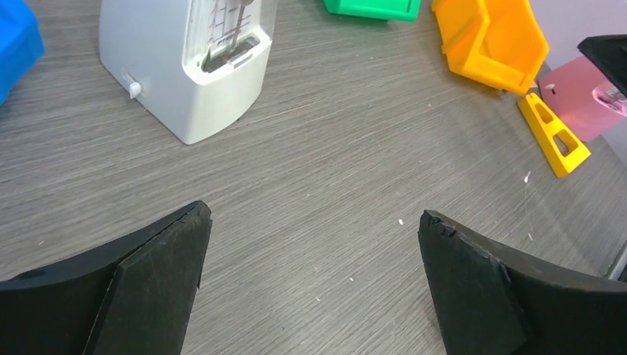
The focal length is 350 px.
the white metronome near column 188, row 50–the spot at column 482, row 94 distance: 42.2 cm
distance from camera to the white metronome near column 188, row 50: 21.8 cm
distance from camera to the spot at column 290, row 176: 30.5 cm
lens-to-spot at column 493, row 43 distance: 54.1 cm
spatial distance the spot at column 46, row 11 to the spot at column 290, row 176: 23.1 cm
